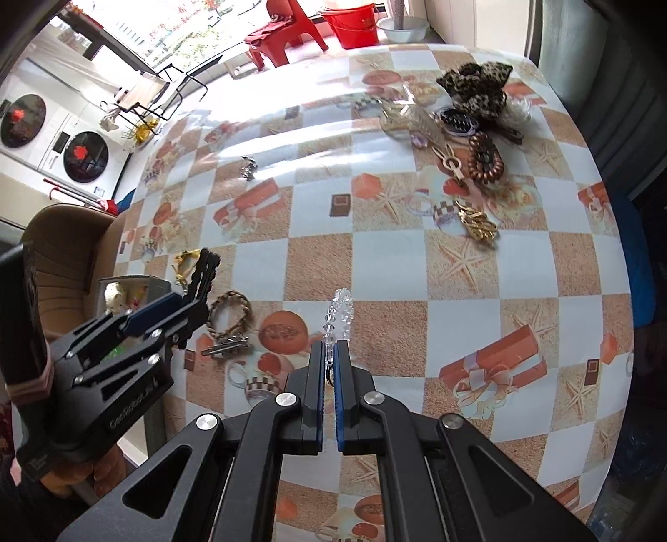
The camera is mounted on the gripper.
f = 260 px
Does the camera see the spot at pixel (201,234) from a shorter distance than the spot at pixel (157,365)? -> nope
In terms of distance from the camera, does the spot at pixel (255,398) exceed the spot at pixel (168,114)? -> nope
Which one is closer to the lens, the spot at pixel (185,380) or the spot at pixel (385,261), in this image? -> the spot at pixel (385,261)
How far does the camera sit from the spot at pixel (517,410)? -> about 0.158 m
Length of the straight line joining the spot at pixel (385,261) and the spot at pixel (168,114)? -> about 2.558 m
